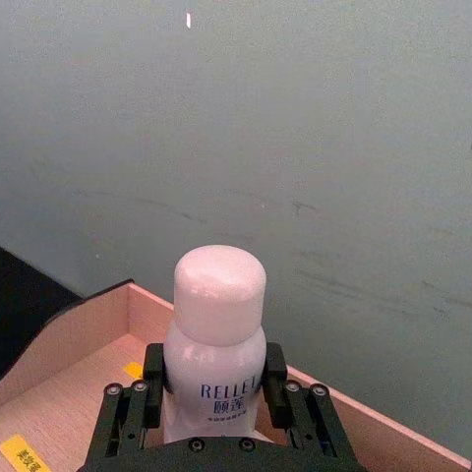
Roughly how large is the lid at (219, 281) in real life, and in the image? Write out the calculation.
Physical span ≈ 3.7 cm
Endpoints: (216, 345), (222, 245)
Apparent span = √((222 - 216)² + (345 - 245)²) = 100 px
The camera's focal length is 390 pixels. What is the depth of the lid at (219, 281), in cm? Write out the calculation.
Distance = focal length · physical span / apparent span = 390 · 3.7 / 100 = 14.4 cm
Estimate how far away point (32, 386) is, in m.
0.30
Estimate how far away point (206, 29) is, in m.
0.34
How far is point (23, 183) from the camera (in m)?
0.60
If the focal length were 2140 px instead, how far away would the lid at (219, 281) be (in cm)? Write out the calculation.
Distance = focal length · physical span / apparent span = 2140 · 3.7 / 100 = 79.2 cm
